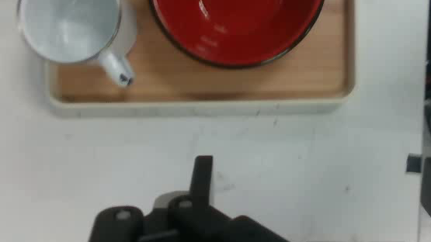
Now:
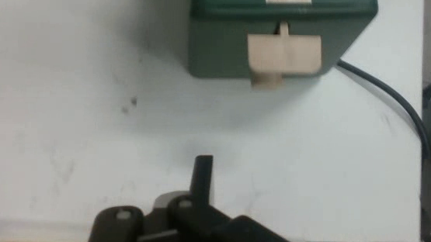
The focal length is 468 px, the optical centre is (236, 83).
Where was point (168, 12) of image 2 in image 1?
out of view
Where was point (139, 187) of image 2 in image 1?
out of view
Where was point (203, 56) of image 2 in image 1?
out of view
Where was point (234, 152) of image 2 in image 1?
out of view
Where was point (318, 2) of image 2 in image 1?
out of view
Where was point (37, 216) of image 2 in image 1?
out of view
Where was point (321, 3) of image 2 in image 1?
out of view
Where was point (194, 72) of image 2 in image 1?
out of view
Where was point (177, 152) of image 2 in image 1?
out of view
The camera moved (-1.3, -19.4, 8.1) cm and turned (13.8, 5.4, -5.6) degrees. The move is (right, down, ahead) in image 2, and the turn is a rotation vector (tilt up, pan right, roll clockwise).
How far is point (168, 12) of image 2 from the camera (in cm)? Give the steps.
Same point in image 1: out of view, so can't triangulate
Estimated depth ≈ 47.6 cm
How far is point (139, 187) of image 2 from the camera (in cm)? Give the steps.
Same point in image 1: out of view, so can't triangulate
Estimated depth ≈ 43.0 cm
